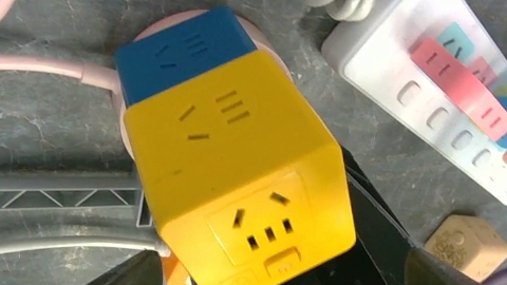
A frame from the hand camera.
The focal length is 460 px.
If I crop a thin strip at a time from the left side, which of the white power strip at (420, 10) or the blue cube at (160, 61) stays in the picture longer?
the white power strip
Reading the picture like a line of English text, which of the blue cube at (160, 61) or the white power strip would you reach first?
the blue cube
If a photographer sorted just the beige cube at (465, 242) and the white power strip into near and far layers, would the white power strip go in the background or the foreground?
the foreground
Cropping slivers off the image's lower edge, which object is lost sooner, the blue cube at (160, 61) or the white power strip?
the blue cube
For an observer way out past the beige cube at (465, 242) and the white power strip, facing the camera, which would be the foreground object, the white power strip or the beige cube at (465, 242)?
the beige cube
